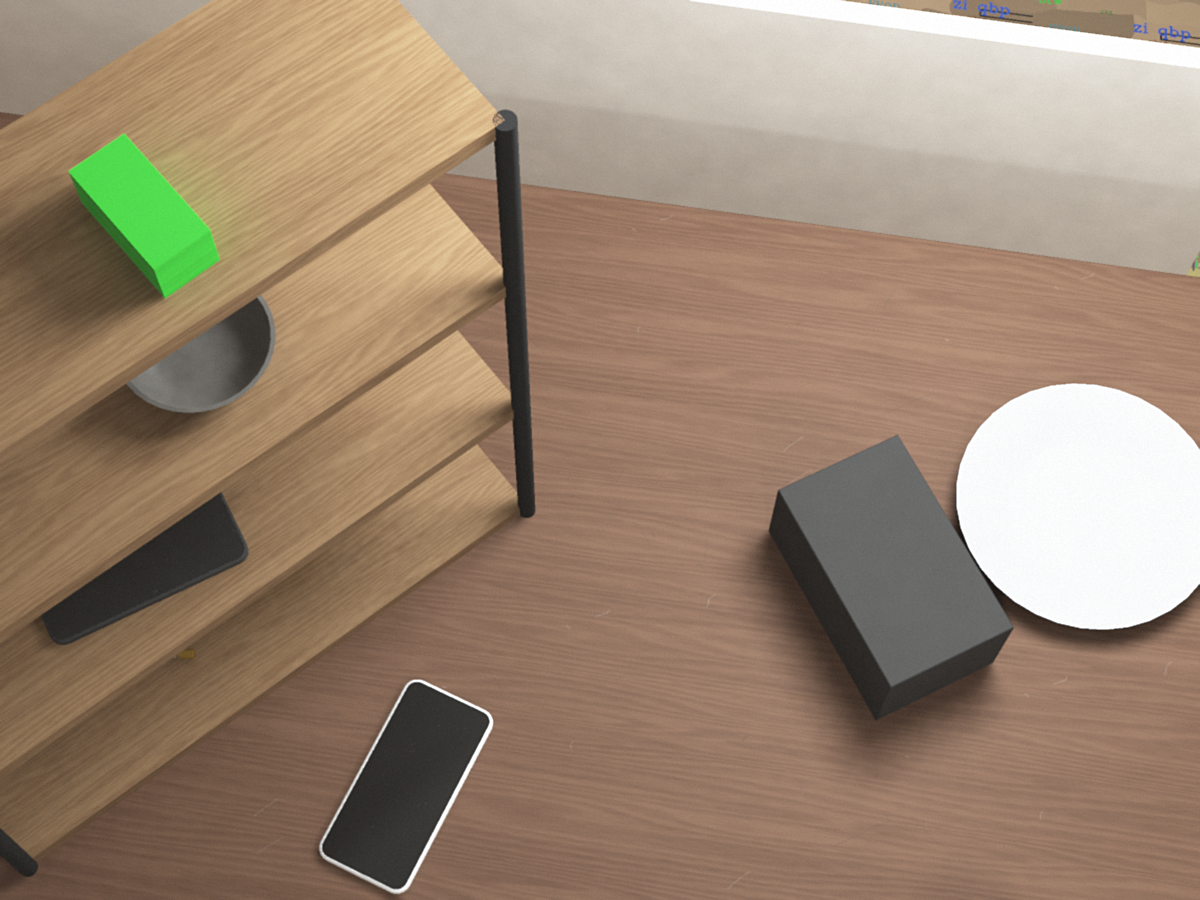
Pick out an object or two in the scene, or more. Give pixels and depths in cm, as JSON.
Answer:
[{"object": "box", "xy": [888, 577], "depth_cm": 164.6}, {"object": "phone", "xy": [406, 786], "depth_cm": 166.0}]

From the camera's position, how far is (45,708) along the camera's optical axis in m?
1.473

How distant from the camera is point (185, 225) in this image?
114.2cm

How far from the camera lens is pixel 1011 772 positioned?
1678 mm

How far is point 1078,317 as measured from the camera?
6.040ft

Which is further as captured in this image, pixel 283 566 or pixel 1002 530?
pixel 1002 530

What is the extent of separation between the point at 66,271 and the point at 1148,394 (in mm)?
1003

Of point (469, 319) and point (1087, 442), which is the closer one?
point (469, 319)

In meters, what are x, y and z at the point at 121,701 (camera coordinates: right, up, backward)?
(-0.381, -0.200, -1.679)

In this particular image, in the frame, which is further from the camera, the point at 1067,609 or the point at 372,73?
the point at 1067,609

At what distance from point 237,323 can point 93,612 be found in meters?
0.264

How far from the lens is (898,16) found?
6.044 ft

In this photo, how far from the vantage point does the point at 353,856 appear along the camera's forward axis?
1.637 meters

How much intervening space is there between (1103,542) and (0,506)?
905 mm

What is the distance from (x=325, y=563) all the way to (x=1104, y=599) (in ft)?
2.096

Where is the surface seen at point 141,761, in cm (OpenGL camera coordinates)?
(-36.1, -24.5, -166.0)

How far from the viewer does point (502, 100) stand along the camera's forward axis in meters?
2.040

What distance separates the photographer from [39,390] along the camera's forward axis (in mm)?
1139
